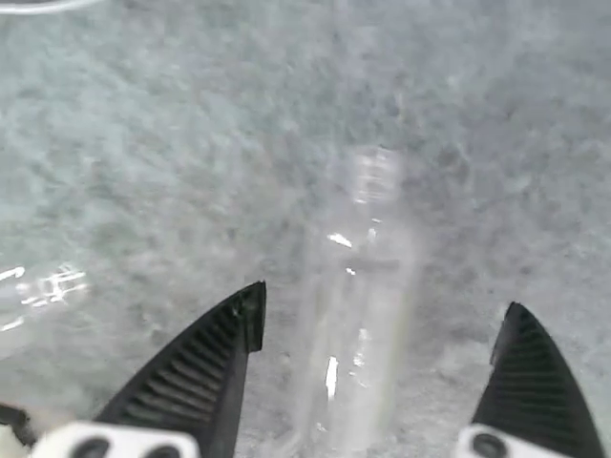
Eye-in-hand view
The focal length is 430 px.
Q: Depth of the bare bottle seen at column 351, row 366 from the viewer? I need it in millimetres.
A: 203 millimetres
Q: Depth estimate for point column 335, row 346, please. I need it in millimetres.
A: 198 millimetres
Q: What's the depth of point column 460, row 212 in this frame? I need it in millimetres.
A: 171 millimetres
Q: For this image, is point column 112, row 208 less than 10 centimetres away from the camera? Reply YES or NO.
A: NO
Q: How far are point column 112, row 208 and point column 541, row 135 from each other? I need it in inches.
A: 6.6 inches
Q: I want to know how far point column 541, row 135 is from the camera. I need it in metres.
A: 0.159 metres
